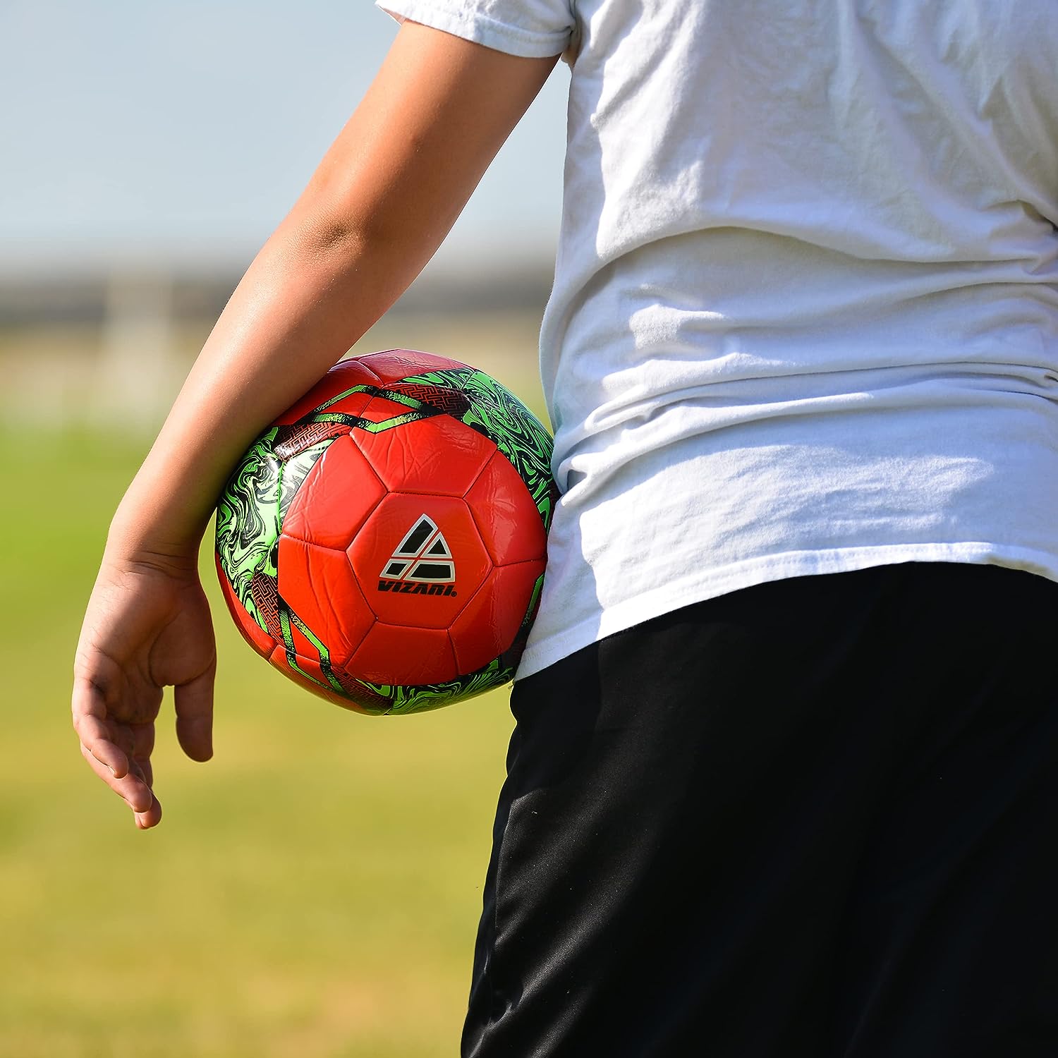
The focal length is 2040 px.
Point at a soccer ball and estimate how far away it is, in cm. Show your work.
Location: (391, 533)
Edges: (330, 698), (457, 362)
Size in the image = √((457 - 330)² + (698 - 362)²) = 359 px
True size ≈ 21.0 cm
Distance from the camera = focal length · true size / size in the image = 2040 · 21.0 / 359 = 119.3 cm
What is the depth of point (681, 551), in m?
1.052
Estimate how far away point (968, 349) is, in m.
1.044
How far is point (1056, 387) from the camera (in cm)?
106.8
